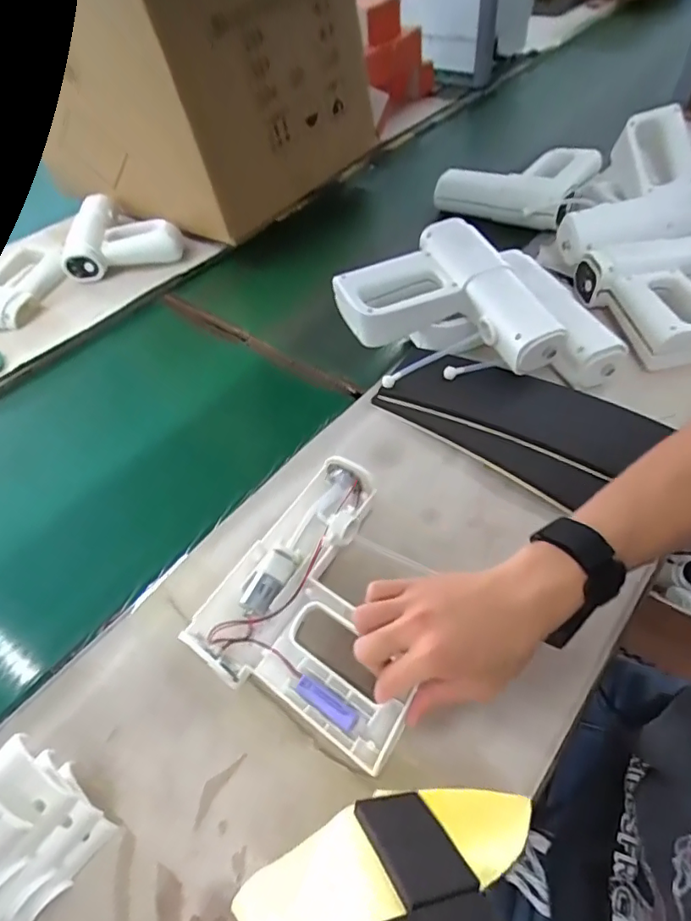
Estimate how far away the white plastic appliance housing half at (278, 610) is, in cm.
44.2
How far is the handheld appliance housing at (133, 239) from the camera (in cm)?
87.2
